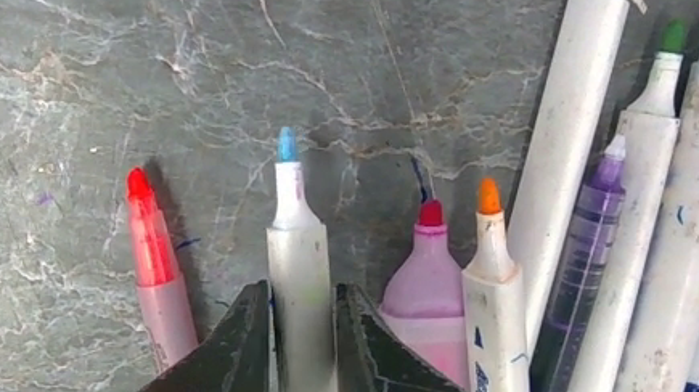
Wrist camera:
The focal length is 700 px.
How far off is the white pen located at (296,234) from whoever took this picture?
140 mm

